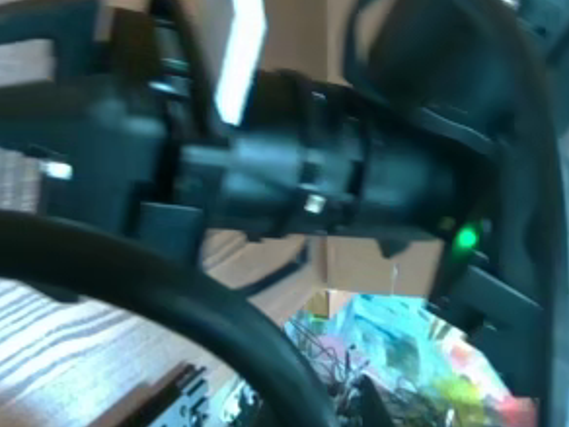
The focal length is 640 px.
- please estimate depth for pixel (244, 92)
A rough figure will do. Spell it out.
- Eighteen centimetres
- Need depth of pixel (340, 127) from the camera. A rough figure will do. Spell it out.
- Twenty-one centimetres
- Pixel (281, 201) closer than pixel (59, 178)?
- No
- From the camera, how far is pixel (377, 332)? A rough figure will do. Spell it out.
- Two hundred fifty-five centimetres
